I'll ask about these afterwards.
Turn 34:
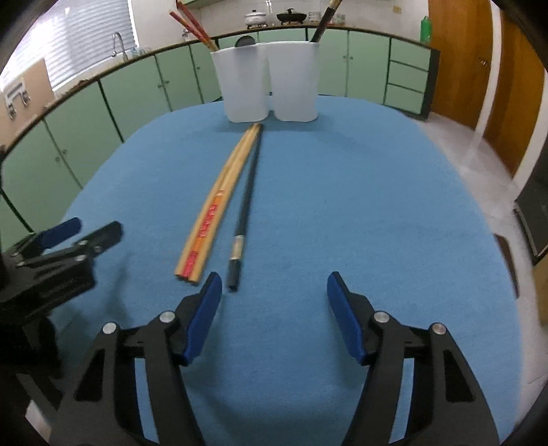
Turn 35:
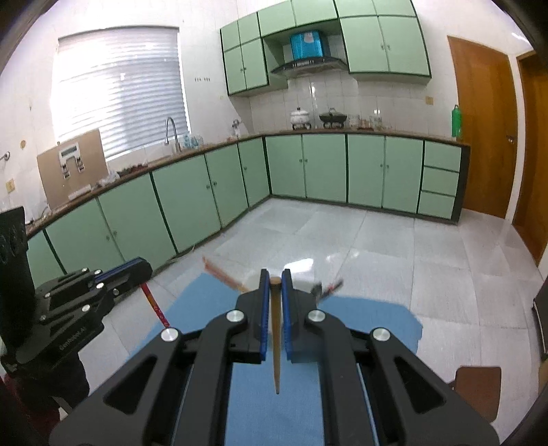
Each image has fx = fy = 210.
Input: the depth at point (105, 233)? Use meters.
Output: 0.984
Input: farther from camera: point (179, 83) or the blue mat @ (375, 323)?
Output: point (179, 83)
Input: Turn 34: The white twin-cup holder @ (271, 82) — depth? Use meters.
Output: 0.238
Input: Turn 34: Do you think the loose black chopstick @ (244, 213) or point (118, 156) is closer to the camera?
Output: loose black chopstick @ (244, 213)
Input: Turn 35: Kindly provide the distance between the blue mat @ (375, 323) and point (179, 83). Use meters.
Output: 2.373
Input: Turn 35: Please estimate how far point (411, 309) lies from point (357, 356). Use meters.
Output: 1.111
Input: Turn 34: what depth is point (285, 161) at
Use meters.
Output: 0.208
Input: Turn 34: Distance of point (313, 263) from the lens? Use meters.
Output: 0.135
